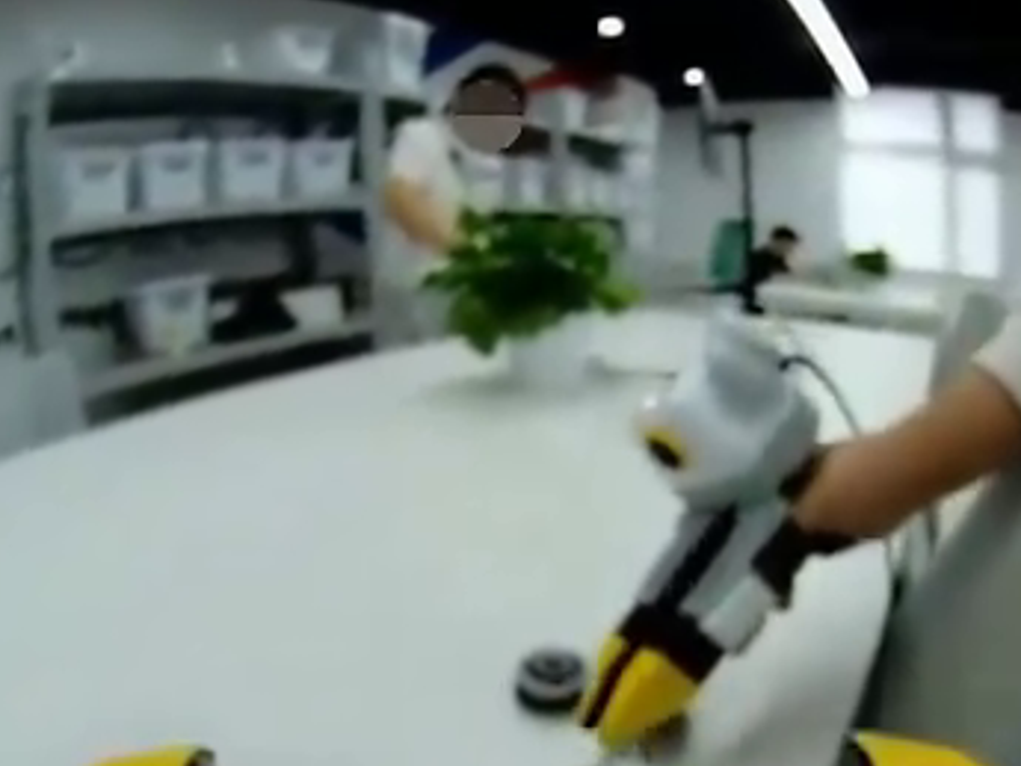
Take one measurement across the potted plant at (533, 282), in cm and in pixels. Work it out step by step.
Real size ~ 27.2 cm
Opposite edges: (487, 357), (575, 216)
Size in pixels = sqrt((575 - 487)**2 + (357 - 216)**2) = 166 px
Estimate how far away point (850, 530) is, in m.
0.281
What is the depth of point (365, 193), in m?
2.418
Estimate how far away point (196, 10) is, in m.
2.129
